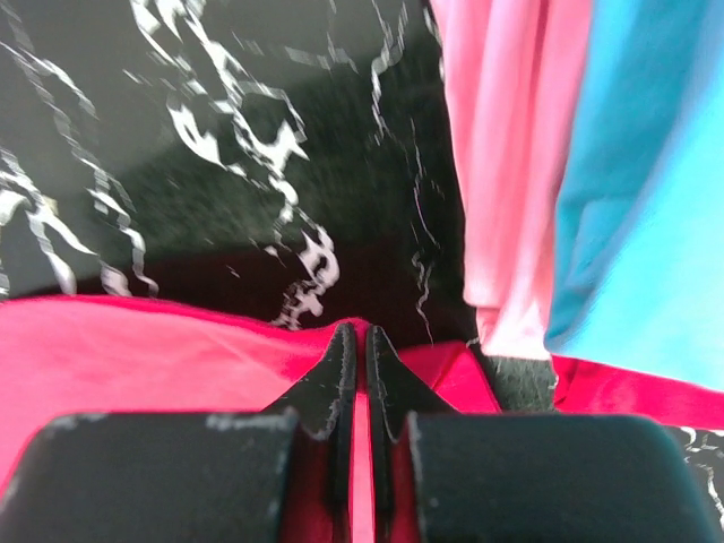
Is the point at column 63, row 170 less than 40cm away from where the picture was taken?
Yes

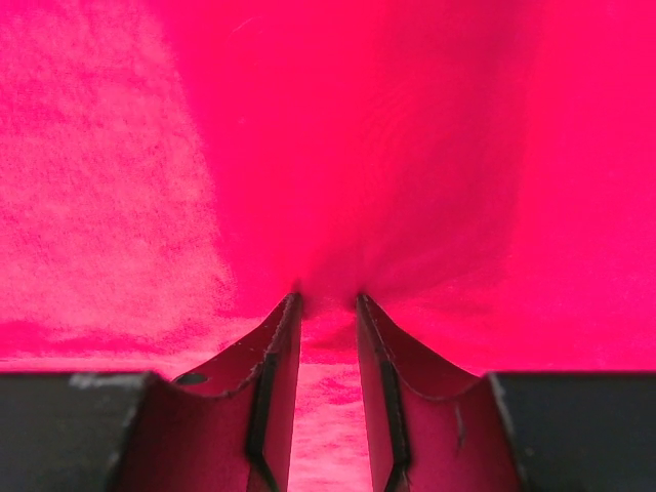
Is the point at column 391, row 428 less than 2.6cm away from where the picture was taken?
No

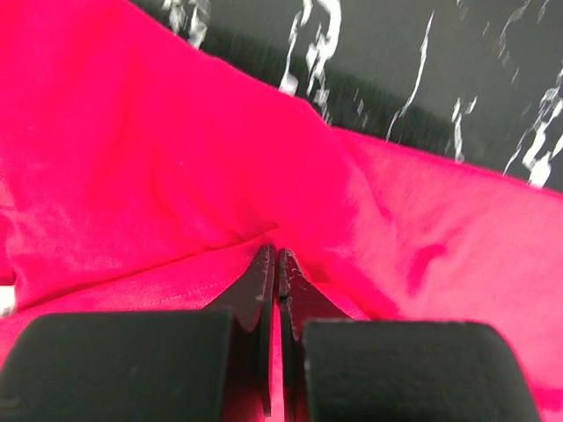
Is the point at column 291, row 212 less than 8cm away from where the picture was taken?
No

